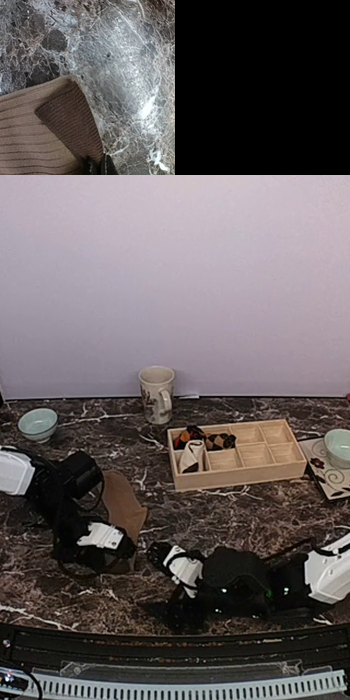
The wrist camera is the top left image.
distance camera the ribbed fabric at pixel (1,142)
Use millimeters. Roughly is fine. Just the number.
95
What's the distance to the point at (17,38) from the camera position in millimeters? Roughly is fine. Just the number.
96
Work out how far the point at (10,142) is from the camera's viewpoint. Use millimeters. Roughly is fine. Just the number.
94
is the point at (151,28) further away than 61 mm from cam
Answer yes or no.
yes
